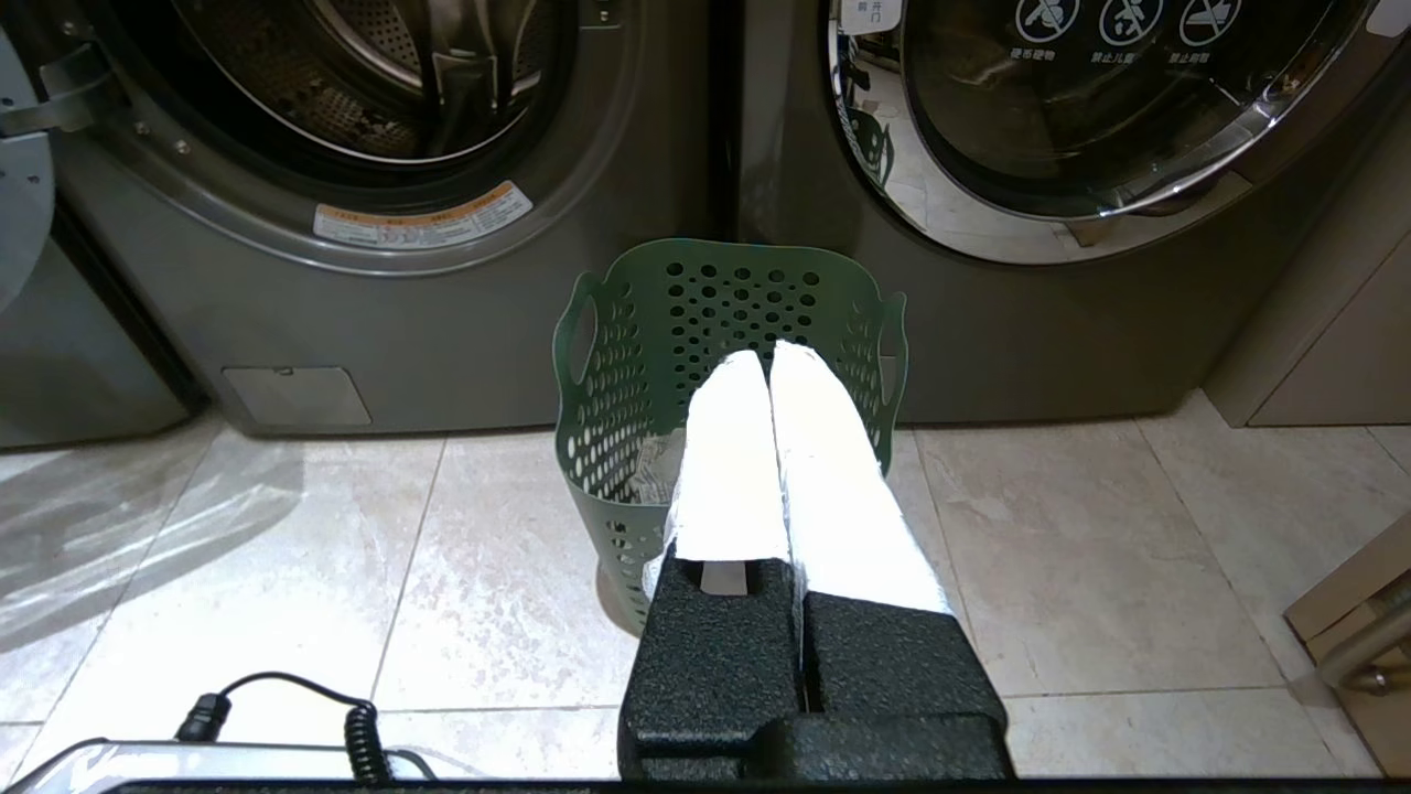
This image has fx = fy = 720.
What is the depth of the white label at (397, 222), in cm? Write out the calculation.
True size ≈ 25.0 cm
Opposite edges: (316, 233), (531, 206)
Size in the image = √((531 - 316)² + (233 - 206)²) = 217 px
Distance = focal length × true size / size in the image = 720 × 25.0 / 217 = 82.9 cm
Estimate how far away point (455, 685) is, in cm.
79.7
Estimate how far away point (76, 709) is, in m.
0.779
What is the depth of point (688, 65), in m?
0.726
